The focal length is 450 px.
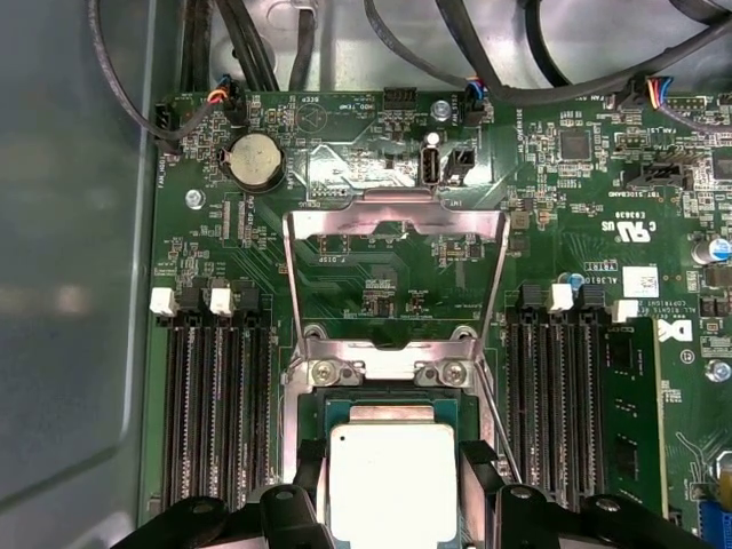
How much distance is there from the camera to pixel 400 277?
170mm

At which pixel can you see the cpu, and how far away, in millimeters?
(391,474), 150 millimeters

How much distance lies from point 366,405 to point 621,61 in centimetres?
17.9

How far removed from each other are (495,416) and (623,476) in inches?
1.71

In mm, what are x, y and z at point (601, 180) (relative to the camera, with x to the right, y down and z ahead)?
(90, -39, 172)

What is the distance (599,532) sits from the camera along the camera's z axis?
95mm

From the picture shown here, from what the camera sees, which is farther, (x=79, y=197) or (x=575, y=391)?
(x=575, y=391)

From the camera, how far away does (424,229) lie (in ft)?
0.558

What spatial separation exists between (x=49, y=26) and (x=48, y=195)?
0.149 ft

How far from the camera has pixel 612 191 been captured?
17.2 centimetres

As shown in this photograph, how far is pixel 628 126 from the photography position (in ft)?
0.572

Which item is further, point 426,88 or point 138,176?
point 426,88

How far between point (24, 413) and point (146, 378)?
5.3 cm

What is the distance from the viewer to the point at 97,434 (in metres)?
0.143

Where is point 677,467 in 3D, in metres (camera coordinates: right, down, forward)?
(0.112, 0.067, 0.161)

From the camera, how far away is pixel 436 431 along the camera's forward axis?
150 mm

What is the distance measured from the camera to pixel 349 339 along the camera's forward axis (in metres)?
0.165

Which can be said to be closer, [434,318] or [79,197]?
[79,197]
